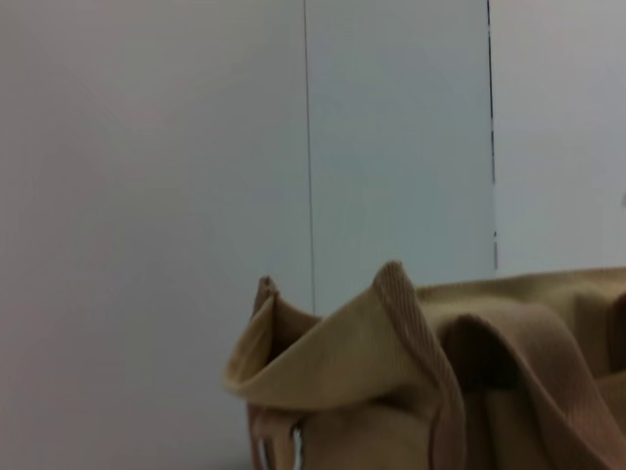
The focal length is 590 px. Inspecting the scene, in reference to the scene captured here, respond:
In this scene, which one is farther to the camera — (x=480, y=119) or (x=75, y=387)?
(x=480, y=119)

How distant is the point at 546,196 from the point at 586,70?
0.194m

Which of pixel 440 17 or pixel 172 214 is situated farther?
pixel 440 17

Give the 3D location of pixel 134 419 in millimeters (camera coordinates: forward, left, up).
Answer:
(567, 162, -172)

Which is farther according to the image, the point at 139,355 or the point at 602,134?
the point at 602,134

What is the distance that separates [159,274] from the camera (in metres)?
0.579

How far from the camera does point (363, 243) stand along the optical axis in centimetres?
77.7

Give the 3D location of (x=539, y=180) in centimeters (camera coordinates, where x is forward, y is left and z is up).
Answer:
(94.4, -36.6, 9.0)

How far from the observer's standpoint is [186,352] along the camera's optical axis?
60.1 cm

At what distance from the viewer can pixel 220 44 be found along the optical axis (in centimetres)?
61.2

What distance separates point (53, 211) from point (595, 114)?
76.0 centimetres

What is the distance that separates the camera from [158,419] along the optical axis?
584mm

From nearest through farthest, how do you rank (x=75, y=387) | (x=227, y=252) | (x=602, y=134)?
(x=75, y=387) < (x=227, y=252) < (x=602, y=134)

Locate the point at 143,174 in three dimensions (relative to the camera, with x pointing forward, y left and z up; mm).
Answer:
(562, 153, 59)

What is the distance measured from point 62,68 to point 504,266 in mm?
740

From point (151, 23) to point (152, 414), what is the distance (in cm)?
37.1

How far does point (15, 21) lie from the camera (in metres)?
0.479

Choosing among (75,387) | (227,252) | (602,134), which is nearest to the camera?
(75,387)

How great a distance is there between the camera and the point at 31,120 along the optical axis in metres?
0.493

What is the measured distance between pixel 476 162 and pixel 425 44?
0.692ft

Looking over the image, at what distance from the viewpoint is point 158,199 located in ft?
1.884

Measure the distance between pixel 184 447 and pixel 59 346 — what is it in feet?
0.563

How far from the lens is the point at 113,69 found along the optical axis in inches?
21.12
